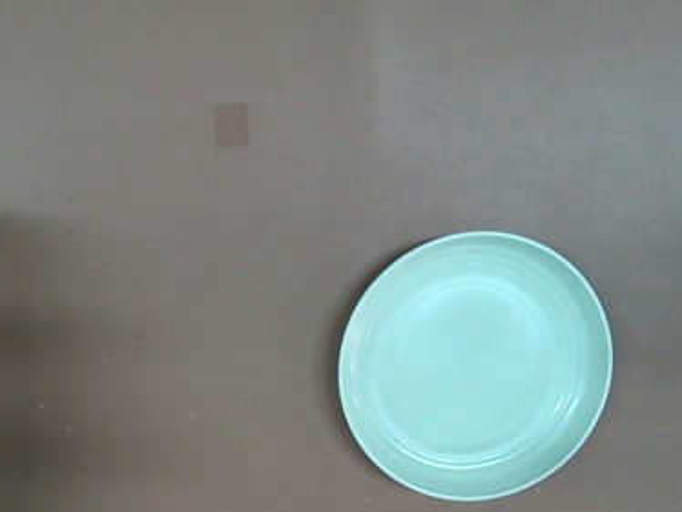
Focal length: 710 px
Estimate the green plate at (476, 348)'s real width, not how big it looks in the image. 19.7 cm
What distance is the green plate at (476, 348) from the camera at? 52.2 cm
